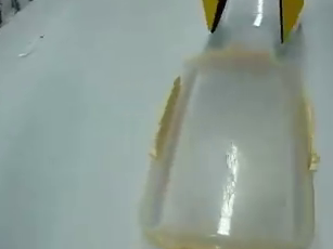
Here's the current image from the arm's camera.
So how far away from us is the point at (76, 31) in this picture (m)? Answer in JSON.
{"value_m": 0.377}
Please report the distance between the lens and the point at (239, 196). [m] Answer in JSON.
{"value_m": 0.138}
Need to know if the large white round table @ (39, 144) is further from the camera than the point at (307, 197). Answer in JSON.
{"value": true}
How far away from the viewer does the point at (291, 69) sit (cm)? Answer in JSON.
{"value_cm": 19.9}
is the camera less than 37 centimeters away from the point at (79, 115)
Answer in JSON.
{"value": true}
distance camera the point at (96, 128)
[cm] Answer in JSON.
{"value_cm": 20.7}
